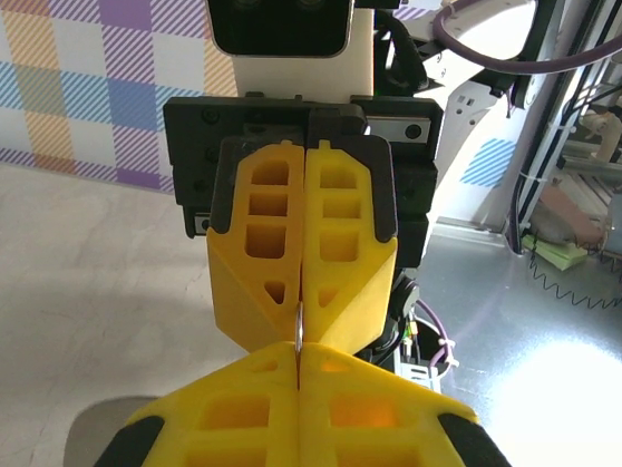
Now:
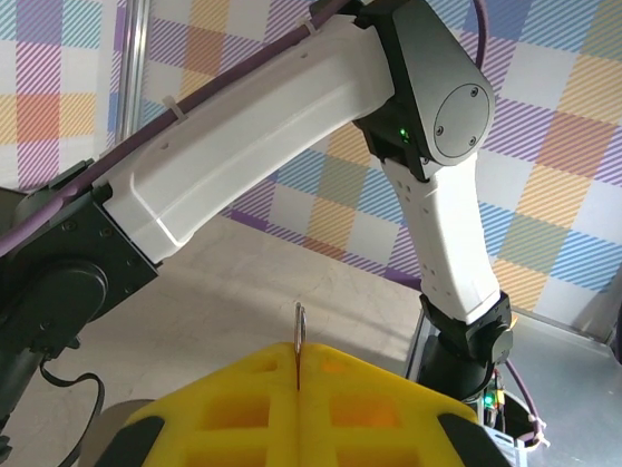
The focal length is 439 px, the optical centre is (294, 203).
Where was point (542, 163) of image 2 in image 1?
hidden
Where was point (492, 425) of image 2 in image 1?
[408, 357]
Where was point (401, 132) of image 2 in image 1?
moved
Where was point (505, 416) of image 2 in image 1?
[419, 344]
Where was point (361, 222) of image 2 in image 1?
hidden
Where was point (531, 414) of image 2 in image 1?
[441, 337]
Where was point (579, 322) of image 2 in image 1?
[477, 216]
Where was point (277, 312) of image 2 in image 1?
[183, 296]
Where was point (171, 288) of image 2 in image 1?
[57, 301]
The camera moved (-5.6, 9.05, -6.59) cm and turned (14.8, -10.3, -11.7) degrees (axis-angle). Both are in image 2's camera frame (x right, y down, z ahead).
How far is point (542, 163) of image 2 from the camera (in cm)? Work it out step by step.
Match in image 1: hidden, so can't triangulate
Depth ≈ 70.6 cm
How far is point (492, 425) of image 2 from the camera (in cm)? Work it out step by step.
Match in image 1: (408, 357)
Lens distortion: small
With the camera's turn undone = (408, 357) rotated by (-14.8, 10.3, 11.7) degrees = (467, 552)
Parallax in y = 552 - 425 = 127 px
Pixels from centre = 552 - 203 = 349 px
Depth = (focal length × move down - pixels from centre × move ahead) / parallax = (439 × 9.05 - 349 × (-6.59)) / 127 = (3972.95 - (-2299.91)) / 127 = 6272.86 / 127 = 49.4 cm
